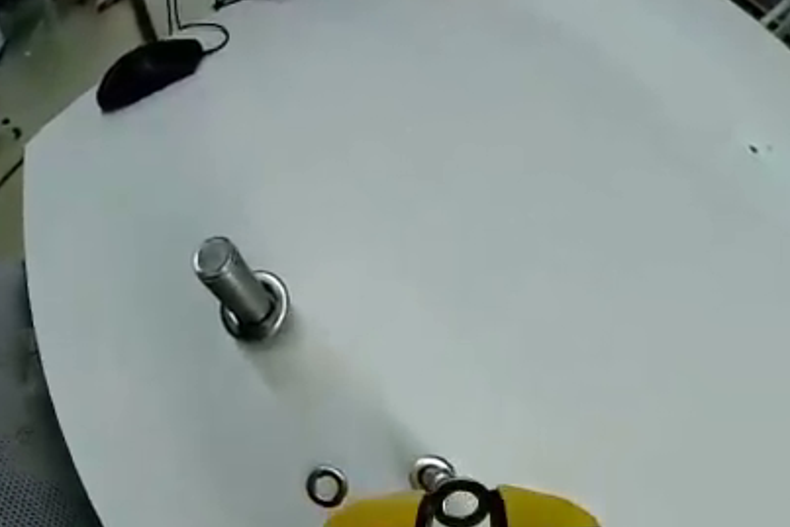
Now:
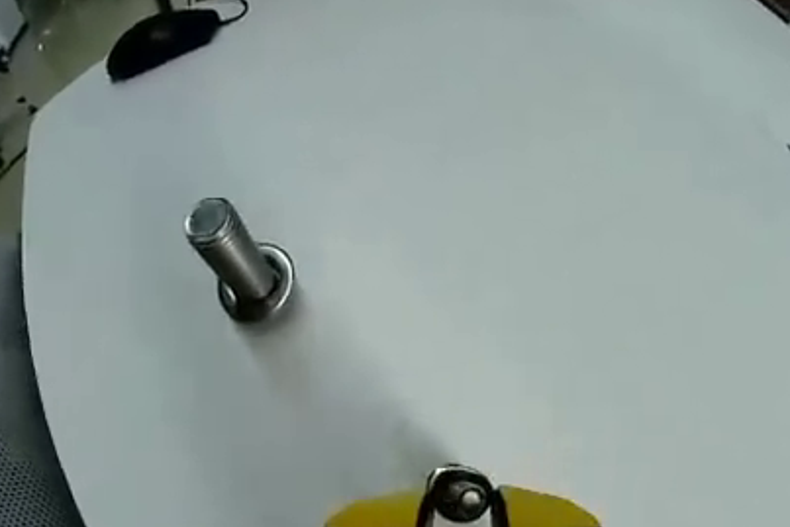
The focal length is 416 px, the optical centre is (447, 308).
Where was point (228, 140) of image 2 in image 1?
[219, 170]
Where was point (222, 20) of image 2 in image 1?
[205, 50]
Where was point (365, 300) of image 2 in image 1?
[354, 318]
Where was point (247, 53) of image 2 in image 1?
[232, 83]
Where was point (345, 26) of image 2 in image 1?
[325, 53]
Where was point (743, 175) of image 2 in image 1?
[711, 178]
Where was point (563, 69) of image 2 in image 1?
[533, 87]
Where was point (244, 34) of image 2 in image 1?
[227, 63]
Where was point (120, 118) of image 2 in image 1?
[113, 150]
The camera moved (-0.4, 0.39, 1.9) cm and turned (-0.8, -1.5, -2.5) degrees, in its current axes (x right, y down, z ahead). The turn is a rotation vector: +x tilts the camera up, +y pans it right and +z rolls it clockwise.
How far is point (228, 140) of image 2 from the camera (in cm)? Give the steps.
Same point in image 1: (219, 170)
Lens distortion: too large to triangulate
Estimated depth ≈ 21.1 cm
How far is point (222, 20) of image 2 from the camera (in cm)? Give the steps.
Same point in image 1: (205, 50)
Lens distortion: too large to triangulate
Estimated depth ≈ 26.1 cm
